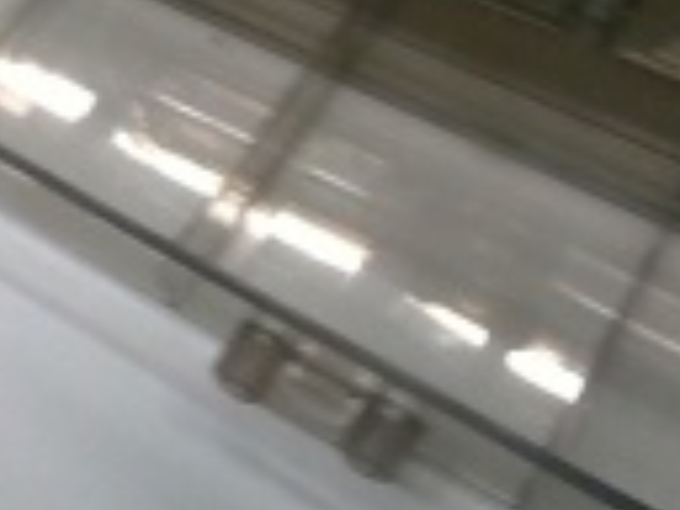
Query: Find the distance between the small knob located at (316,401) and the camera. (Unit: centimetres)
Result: About 21 cm.
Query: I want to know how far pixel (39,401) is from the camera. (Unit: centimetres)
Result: About 21 cm.
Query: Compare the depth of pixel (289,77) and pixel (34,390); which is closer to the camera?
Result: Pixel (34,390).
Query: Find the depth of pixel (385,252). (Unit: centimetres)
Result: About 23 cm.
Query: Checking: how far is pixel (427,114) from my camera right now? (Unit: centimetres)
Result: About 25 cm.
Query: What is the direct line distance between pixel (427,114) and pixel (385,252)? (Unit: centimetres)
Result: About 3 cm.
